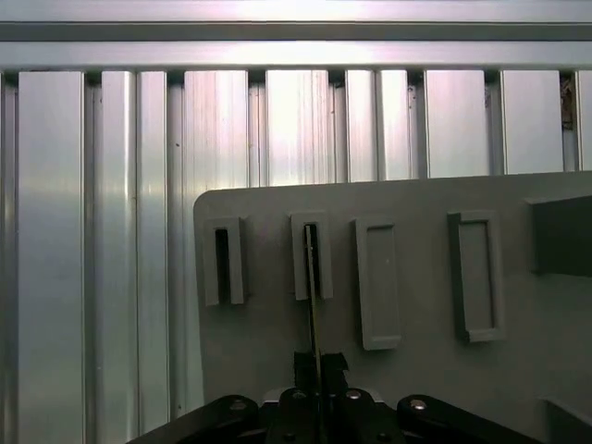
the spot at pixel <460, 302> camera range (mm): 169
the spot at pixel <187, 316> depth (from camera) (mm): 178
distance from the spot at pixel <148, 265> to the spot at pixel <460, 302> (mm): 149
the spot at pixel <265, 47> depth estimate (mm): 182
the spot at pixel <124, 411> camera distance (mm): 175
the spot at pixel <376, 412> observed depth (mm): 101
the spot at pixel <187, 316> ↔ the spot at pixel <440, 164> distance (mm): 146
